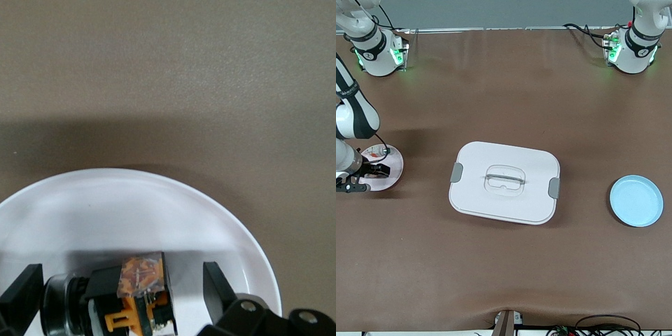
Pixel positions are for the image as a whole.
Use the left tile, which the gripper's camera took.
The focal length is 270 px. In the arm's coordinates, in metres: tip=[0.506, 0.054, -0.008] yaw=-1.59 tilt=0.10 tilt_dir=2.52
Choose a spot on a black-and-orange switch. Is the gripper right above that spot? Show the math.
Black-and-orange switch: pixel (129, 302)
Going straight down, the gripper lands at: (123, 267)
Error right in the picture ≈ 0.007 m
Error up in the picture ≈ 0.002 m
Picture right, in the arm's axes = (cos(yaw), sin(yaw)) = (cos(-1.59), sin(-1.59)) = (-0.019, -1.000)
Picture up, in the arm's axes = (-sin(yaw), cos(yaw)) = (1.000, -0.019)
Move = error right · picture right + error up · picture up = 0.007 · (-0.019, -1.000) + 0.002 · (1.000, -0.019) = (0.002, -0.007) m
Goal = tip + move = (0.506, 0.054) + (0.002, -0.007) = (0.508, 0.047) m
Length of the move = √(0.002² + (-0.007)²) = 0.007 m
Lined up (within 0.02 m)? 0.007 < 0.02, so yes
